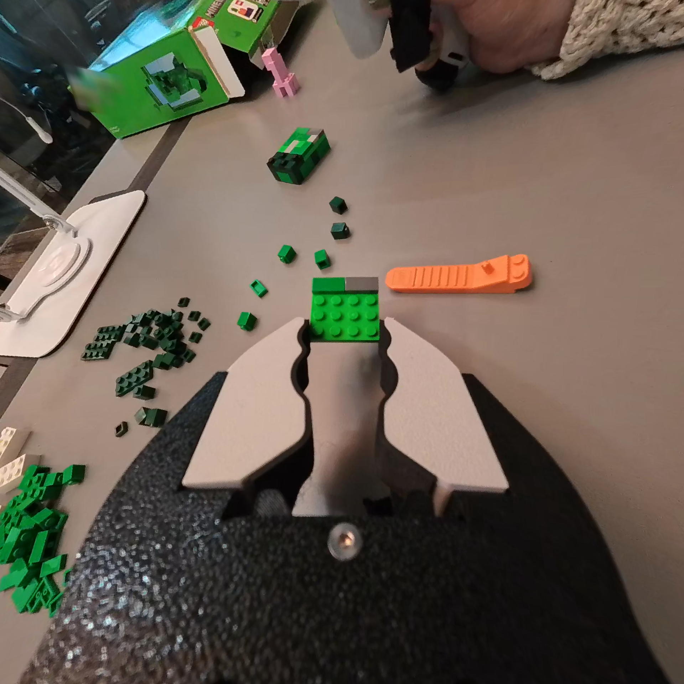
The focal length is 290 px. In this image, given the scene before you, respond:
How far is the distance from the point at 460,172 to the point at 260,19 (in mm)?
359

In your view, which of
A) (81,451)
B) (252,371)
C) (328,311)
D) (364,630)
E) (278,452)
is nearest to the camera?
(364,630)

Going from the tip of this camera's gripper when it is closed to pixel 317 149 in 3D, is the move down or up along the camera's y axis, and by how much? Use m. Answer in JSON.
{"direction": "up", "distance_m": 0.160}

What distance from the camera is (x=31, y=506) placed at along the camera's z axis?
0.19 meters

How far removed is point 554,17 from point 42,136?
19.20 inches

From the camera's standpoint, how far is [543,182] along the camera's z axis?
0.17 meters

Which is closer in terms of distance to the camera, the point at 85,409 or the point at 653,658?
the point at 653,658

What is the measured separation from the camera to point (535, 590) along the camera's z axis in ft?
0.14

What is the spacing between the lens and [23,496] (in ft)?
0.64

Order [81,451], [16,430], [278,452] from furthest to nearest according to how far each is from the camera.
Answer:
[16,430], [81,451], [278,452]

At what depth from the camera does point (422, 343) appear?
4.26 inches

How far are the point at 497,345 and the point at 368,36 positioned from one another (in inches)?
8.29

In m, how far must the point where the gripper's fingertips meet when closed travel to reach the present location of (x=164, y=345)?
0.15

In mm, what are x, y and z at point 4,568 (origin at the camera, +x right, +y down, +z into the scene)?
(-221, 149, 188)

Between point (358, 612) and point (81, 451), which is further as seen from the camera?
point (81, 451)

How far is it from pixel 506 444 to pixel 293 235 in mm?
208

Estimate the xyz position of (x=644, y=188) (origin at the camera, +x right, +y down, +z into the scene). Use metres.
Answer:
(0.154, -0.078, 0.146)

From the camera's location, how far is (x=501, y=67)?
20.7 cm

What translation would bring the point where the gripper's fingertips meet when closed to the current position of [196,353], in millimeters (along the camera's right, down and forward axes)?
(-107, 18, 67)

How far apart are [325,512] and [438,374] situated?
9.1cm

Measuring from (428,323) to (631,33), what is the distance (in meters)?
0.22

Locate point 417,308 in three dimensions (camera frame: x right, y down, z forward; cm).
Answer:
(4.3, -1.9, 16.4)

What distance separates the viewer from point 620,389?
0.12 metres

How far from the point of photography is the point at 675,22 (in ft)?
0.53

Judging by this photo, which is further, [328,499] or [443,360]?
[328,499]

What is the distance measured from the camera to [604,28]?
16.8cm

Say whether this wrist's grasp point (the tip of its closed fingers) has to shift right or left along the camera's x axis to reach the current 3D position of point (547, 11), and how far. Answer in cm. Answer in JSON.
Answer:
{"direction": "right", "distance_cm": 12.3}
